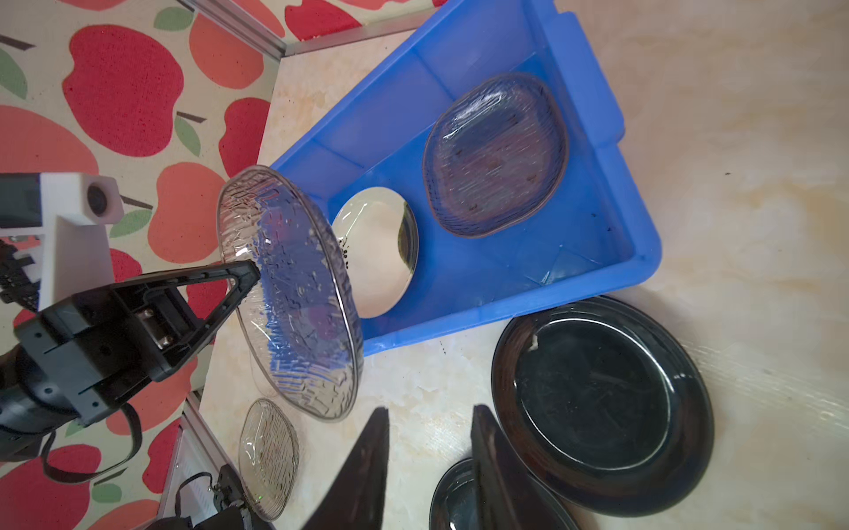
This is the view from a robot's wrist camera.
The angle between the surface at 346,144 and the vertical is 2 degrees.
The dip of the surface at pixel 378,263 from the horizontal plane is 2 degrees.
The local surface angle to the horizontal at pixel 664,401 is 27 degrees.
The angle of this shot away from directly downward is 34 degrees.
